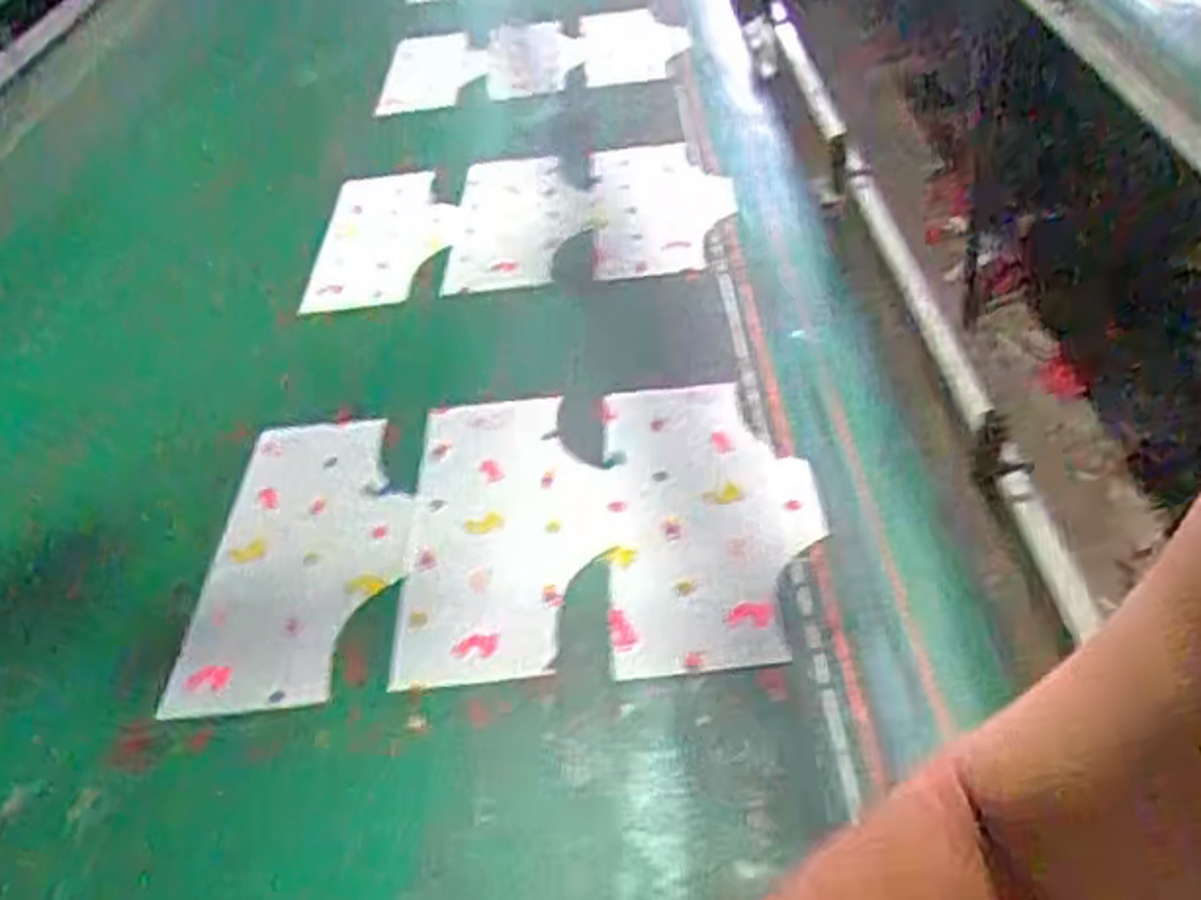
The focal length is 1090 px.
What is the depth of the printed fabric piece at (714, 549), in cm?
80.9
